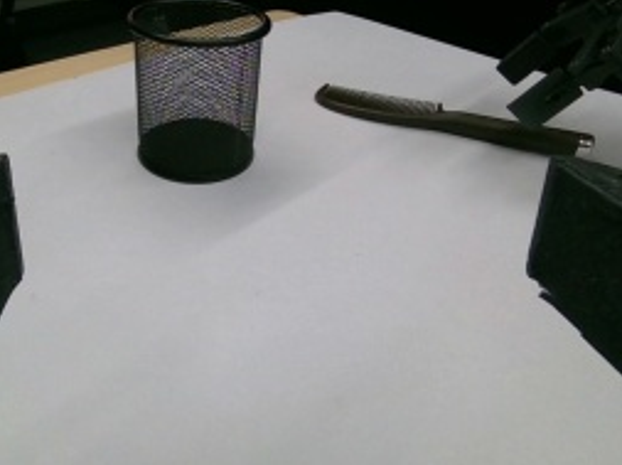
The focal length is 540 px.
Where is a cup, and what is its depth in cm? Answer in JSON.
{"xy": [195, 121], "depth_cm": 33.1}
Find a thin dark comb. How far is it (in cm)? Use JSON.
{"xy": [392, 109], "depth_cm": 44.3}
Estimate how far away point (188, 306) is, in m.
0.26
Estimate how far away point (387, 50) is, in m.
0.60
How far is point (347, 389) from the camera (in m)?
0.23
